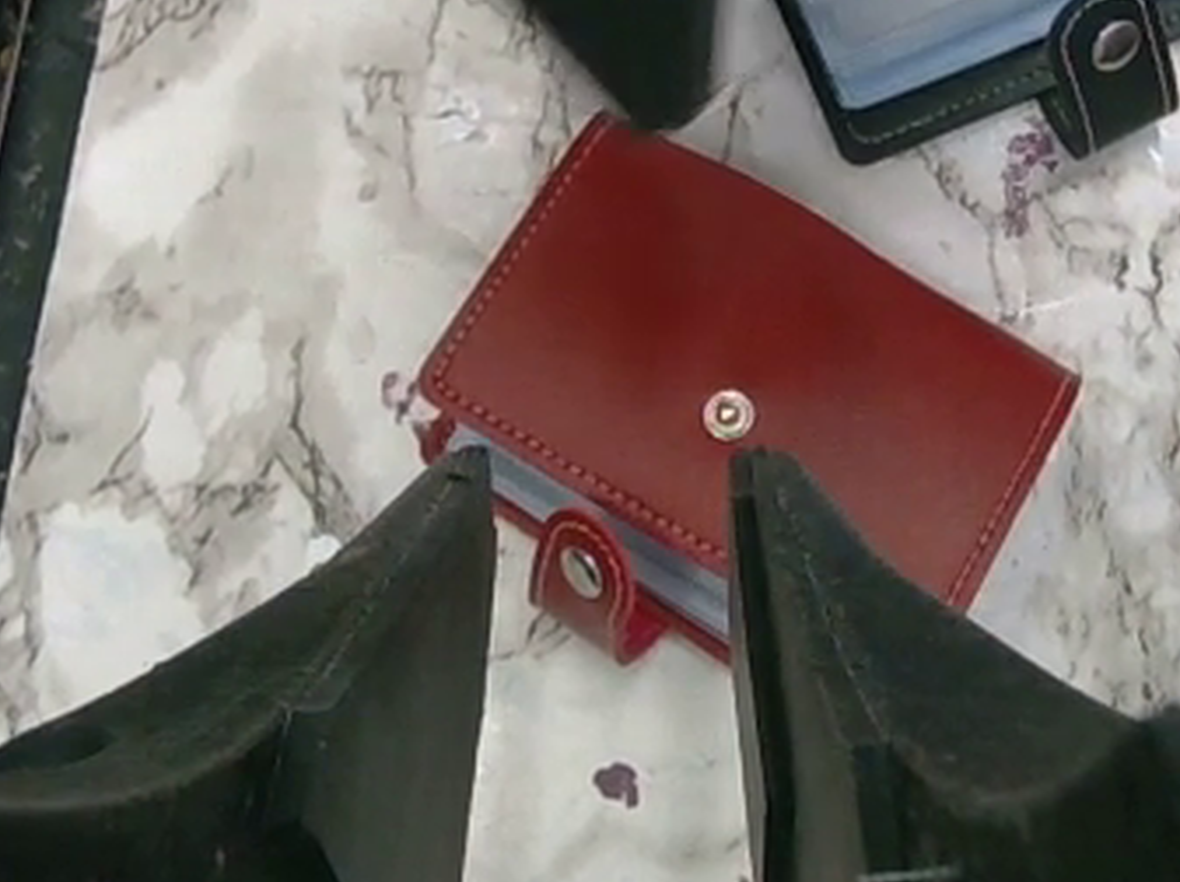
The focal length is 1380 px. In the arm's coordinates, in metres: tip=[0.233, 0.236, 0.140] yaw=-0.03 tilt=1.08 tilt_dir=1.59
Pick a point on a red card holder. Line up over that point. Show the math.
Red card holder: pixel (670, 316)
Spot straight below the gripper: (690, 530)
Error right in the image ≈ -0.003 m
Error up in the image ≈ 0.038 m
Image right, in the arm's axes = (cos(yaw), sin(yaw)) = (cos(-0.03), sin(-0.03)) = (1.000, -0.030)
Image up, in the arm's axes = (-sin(yaw), cos(yaw)) = (0.030, 1.000)
Move = error right · image right + error up · image up = -0.003 · (1.000, -0.030) + 0.038 · (0.030, 1.000) = (-0.002, 0.038) m
Goal = tip + move = (0.233, 0.236) + (-0.002, 0.038) = (0.231, 0.274) m
Length of the move = √((-0.002)² + 0.038²) = 0.038 m
Lined up to begin with (within 0.02 m)? 0.038 ≥ 0.02, so no
